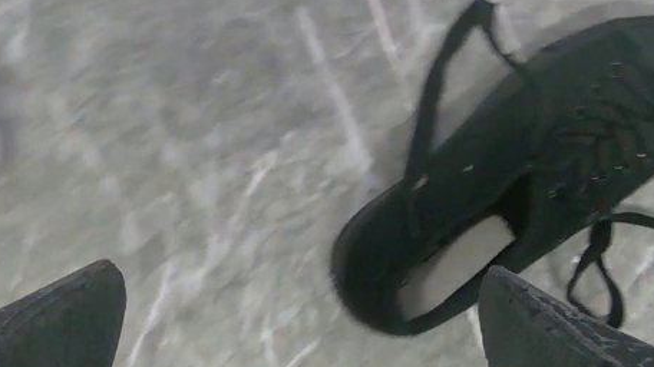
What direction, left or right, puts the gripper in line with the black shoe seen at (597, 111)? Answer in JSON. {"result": "right"}
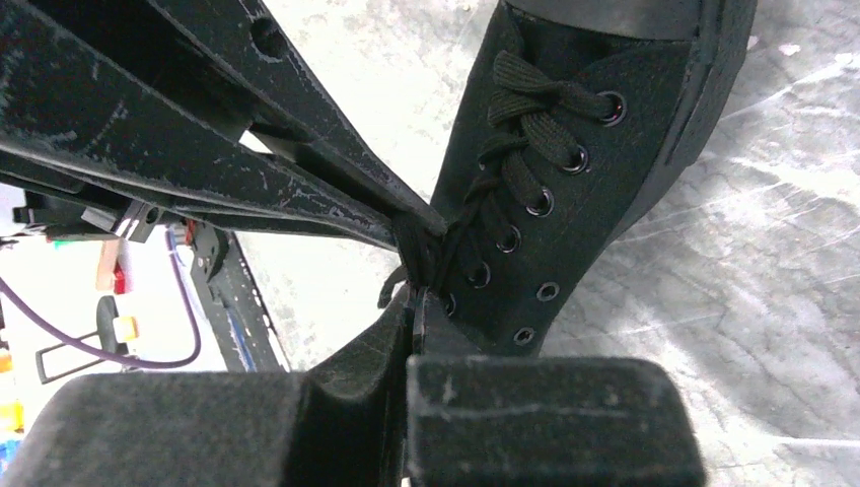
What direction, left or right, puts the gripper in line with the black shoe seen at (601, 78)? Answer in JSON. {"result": "right"}
